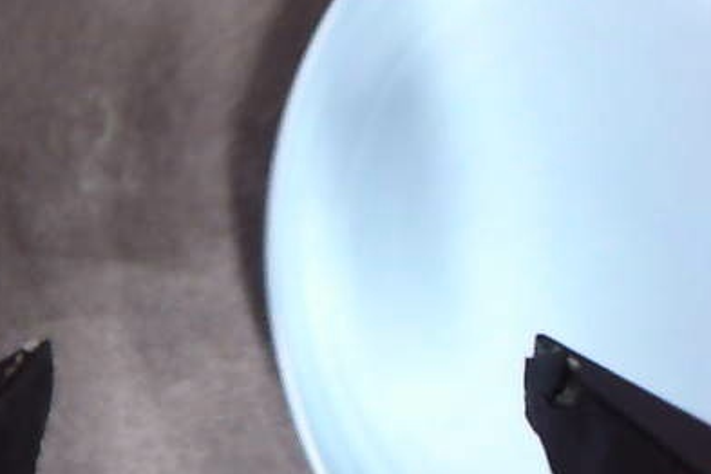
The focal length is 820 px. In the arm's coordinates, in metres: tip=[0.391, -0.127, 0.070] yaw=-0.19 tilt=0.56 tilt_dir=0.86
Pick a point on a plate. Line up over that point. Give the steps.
Plate: at (568, 125)
Spot straight below the gripper: (222, 348)
Offset right in the image: about 0.088 m
Offset up in the image: about 0.054 m
Image right, in the arm's axes = (cos(yaw), sin(yaw)) = (cos(-0.19), sin(-0.19)) = (0.982, -0.189)
Image up, in the arm's axes = (-sin(yaw), cos(yaw)) = (0.189, 0.982)
Move = offset right * image right + offset up * image up = 0.088 * (0.982, -0.189) + 0.054 * (0.189, 0.982) = (0.097, 0.036) m
Goal = tip + move = (0.391, -0.127) + (0.097, 0.036) = (0.488, -0.091) m
Distance to move = sqrt(0.097^2 + 0.036^2) = 0.103 m
Already lined up (within 0.02 m)? 0.103 >= 0.02, so no
